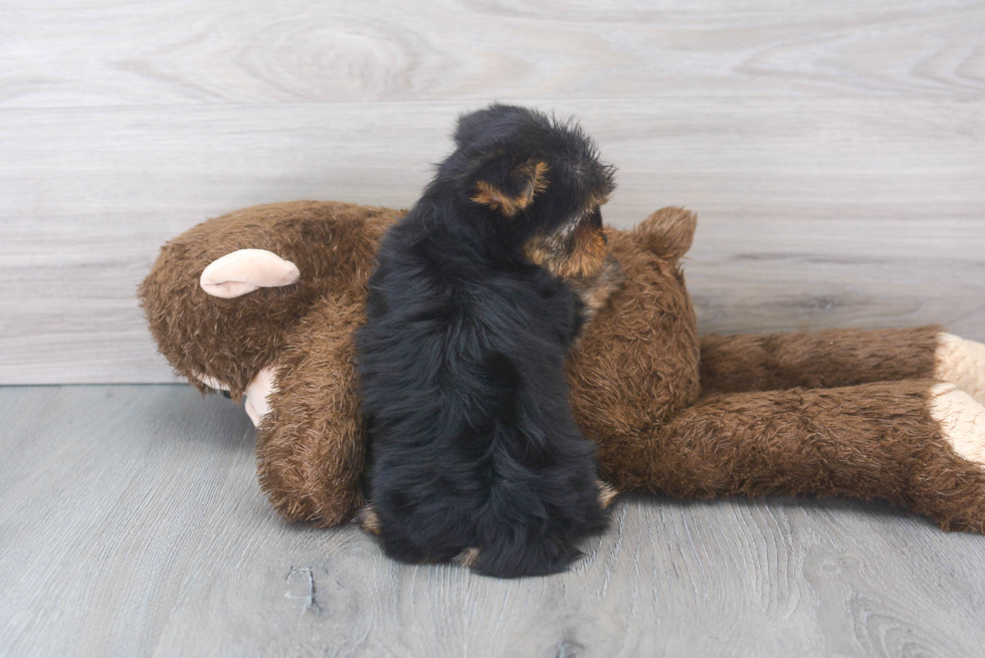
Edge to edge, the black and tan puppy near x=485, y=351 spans 10 cm.
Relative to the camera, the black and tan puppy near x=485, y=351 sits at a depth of 48 cm.
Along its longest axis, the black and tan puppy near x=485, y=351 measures 23 cm.
